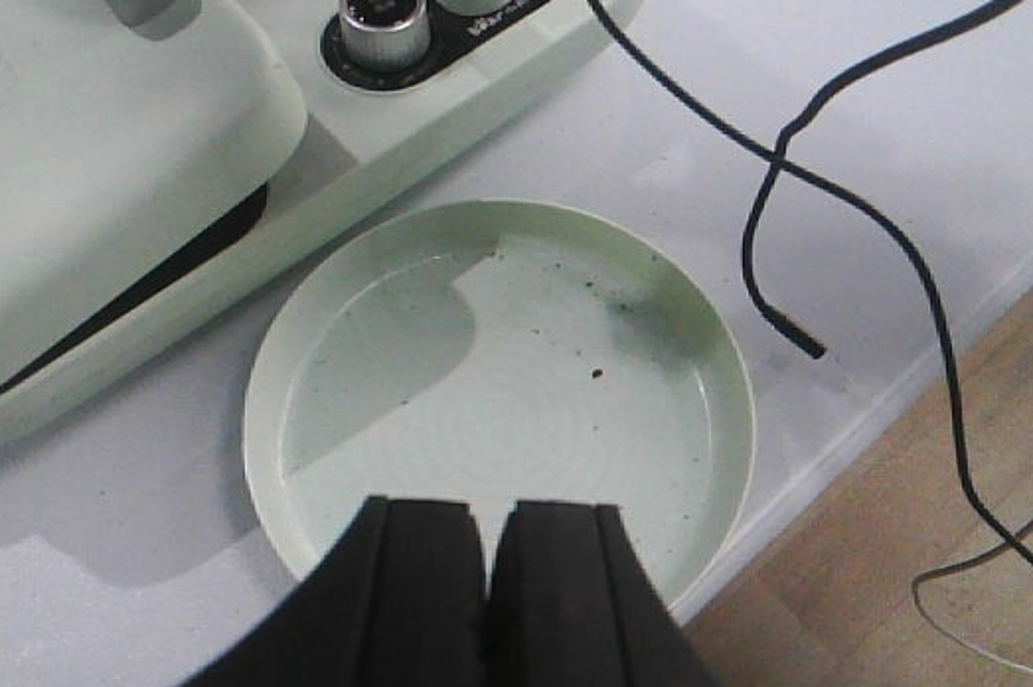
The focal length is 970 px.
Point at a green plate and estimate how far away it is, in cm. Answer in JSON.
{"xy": [488, 354], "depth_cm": 38.0}
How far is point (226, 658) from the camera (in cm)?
7.9
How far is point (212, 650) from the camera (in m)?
0.332
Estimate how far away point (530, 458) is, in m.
0.360
